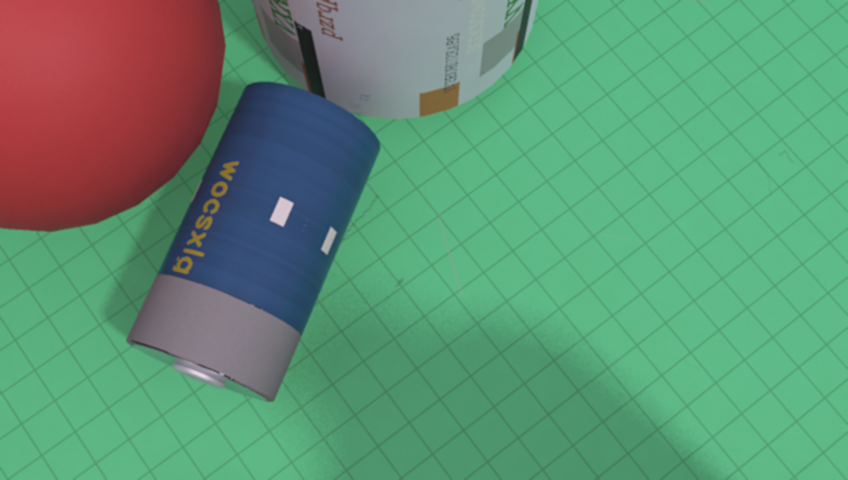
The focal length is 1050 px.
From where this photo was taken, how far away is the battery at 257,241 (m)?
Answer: 0.209 m
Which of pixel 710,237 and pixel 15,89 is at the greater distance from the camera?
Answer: pixel 710,237
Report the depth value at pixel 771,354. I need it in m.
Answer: 0.236 m
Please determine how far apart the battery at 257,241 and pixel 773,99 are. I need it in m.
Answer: 0.131 m
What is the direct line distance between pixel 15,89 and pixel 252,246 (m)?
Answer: 0.053 m
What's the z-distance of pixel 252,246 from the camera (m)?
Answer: 0.209 m
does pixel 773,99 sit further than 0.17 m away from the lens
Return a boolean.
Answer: true
